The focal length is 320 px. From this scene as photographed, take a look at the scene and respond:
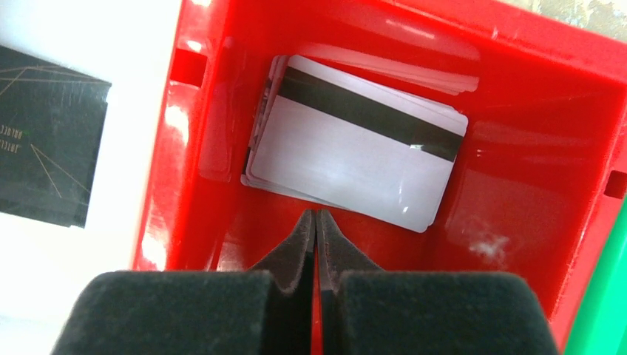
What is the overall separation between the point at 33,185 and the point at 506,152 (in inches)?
7.54

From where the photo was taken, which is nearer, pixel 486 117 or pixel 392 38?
pixel 392 38

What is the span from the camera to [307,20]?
0.329 feet

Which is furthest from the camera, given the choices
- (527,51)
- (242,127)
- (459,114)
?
(459,114)

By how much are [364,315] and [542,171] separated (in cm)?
9.5

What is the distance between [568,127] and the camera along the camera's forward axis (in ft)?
0.30

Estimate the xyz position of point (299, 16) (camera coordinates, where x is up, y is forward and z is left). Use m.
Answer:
(0.051, 0.099, 0.006)

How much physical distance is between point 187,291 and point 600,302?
0.11 metres

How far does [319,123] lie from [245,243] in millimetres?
65

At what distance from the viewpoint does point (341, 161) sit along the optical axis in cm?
14.2

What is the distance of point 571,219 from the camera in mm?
87

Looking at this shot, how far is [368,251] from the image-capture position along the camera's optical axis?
15.4cm

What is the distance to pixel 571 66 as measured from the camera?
0.08 meters

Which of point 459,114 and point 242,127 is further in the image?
point 459,114

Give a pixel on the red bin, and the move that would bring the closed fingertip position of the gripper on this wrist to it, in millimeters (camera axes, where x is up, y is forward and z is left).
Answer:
(517,148), offset (27, -39, -71)

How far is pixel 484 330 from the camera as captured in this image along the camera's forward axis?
30 mm

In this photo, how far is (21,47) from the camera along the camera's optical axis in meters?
0.13

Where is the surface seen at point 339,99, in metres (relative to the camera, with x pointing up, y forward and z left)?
(0.036, 0.138, -0.009)
